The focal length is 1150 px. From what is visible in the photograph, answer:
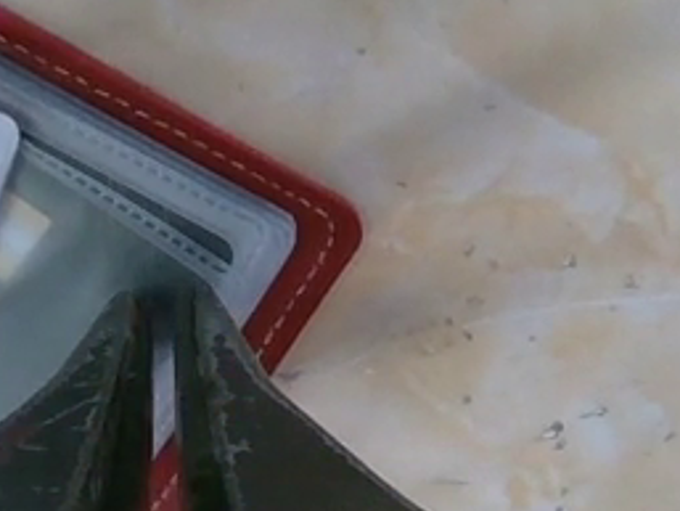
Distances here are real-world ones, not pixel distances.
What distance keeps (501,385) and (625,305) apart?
0.022 m

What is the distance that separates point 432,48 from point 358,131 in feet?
0.049

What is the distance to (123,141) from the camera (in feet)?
0.479

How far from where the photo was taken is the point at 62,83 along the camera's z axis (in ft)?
0.474

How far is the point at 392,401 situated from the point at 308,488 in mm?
93

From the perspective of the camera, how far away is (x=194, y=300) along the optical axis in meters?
0.139

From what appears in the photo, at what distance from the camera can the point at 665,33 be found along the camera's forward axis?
0.519 ft

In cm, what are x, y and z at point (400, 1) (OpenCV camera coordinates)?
(0.8, -3.4, 15.1)

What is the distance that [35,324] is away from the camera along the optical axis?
15.2 cm

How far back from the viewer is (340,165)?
0.525ft

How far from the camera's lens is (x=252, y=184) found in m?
0.158

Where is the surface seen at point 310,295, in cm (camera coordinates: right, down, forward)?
(-0.5, 0.5, 16.7)

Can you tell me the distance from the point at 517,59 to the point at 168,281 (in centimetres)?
5.6

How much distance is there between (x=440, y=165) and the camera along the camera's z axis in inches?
6.38

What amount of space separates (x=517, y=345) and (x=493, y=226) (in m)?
0.020

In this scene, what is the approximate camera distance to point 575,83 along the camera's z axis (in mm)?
159

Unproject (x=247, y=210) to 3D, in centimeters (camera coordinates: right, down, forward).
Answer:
(-1.3, -0.6, 15.2)
